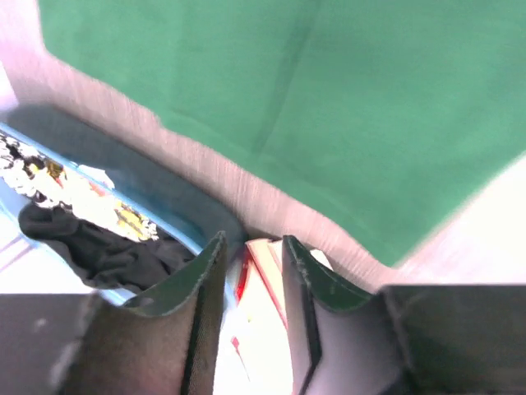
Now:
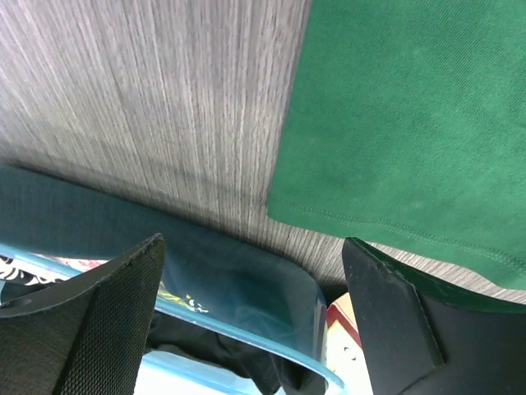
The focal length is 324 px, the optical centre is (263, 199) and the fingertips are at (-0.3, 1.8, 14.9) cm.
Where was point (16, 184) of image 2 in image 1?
[50, 118]
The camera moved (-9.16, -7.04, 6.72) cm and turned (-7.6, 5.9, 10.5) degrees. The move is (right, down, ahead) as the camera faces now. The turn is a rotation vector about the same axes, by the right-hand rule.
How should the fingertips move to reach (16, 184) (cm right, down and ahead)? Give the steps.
Same point in image 1: (50, 118)
Lens distortion: small
Corrected for the turn = (50, 118) rotated by (7.6, -5.9, -10.5) degrees = (-28, 111)
Disparity in y = 111 - 184 = -73 px
Pixels from centre = 111 - 199 = -88 px
Depth = (focal length * move down - pixels from centre * move ahead) / disparity = (324 * (-7.04) - (-88) * 6.72) / (-73) = (-2280.96 - (-591.36)) / (-73) = -1689.6 / (-73) = 23.1 cm
Right of the camera ≈ -17.9 cm
Down from the camera ≈ -1.1 cm
From the fingertips = (right, down, depth) - fingertips = (-17.9, -1.1, 23.1) - (-0.3, 1.8, 14.9) = (-17.6, -2.9, 8.2) cm
Between the fingers? no
